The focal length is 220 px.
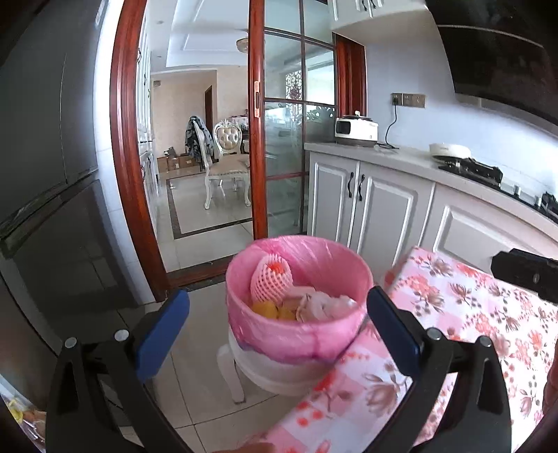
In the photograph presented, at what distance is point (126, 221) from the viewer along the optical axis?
0.873 metres

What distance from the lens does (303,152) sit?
4.668 feet

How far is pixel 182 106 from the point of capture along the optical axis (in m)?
4.386

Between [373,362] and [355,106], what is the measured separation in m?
1.638

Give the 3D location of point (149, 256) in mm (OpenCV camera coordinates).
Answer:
(-720, 154, 1042)

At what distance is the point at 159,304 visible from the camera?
1.106 m

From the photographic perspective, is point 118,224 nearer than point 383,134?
Yes

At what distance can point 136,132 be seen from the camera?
846 millimetres

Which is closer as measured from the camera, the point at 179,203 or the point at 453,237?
the point at 453,237

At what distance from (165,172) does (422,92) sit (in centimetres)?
526.7

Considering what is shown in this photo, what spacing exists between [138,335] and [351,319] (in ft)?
0.815

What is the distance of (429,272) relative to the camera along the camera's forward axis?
419 mm

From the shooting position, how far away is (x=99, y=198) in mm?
722

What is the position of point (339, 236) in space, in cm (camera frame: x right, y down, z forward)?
(34.0, 3.9, 117.6)

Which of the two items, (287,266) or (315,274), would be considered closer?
(287,266)

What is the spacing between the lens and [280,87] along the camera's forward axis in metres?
1.131

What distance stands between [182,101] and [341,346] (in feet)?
19.120

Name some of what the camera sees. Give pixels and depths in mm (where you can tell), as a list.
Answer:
- white trash bin (279, 369): 321 mm
- red-framed glass door (258, 139)
- pink bag (296, 335): 244 mm
- chair (227, 164): 2673 mm
